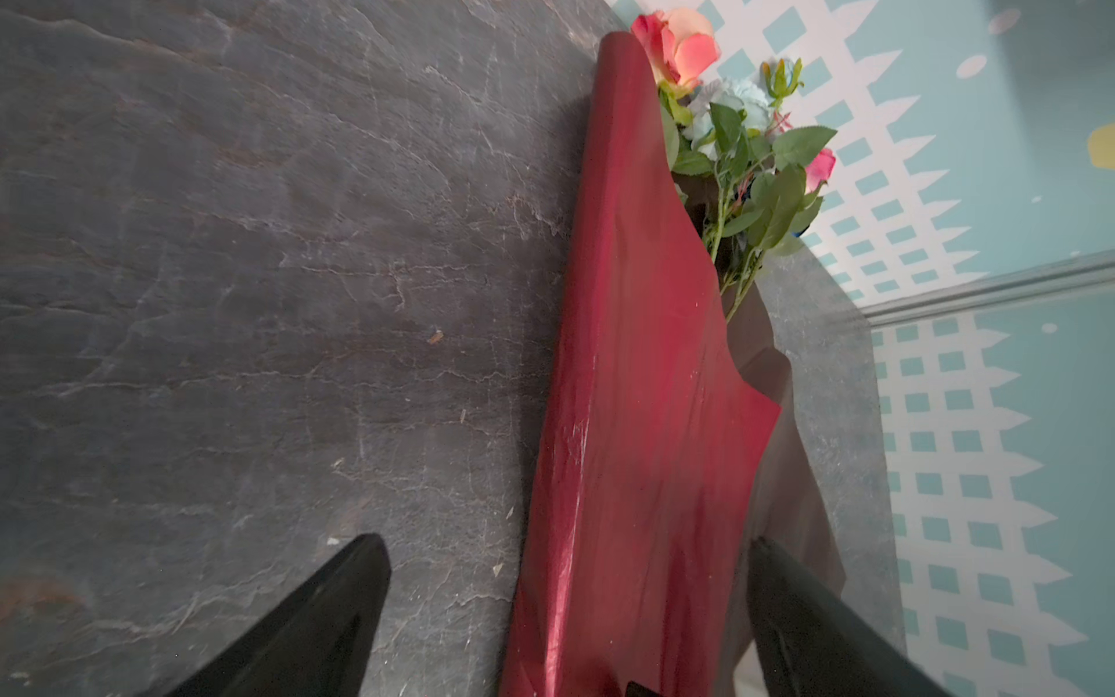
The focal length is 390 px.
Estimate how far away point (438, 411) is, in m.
0.189
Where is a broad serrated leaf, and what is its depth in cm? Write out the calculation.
Pixel: (799, 143)
Endpoints: (773, 151), (826, 143)
Apparent size = sqrt((826 - 773)^2 + (151 - 143)^2) = 54 px
Real size: about 5.1 cm
Distance = focal length * real size / apparent size = 390 * 5.1 / 54 = 36.8 cm
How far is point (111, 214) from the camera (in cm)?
13.3
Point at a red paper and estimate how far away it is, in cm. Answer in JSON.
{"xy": [656, 434], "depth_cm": 25.3}
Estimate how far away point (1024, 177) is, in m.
0.462
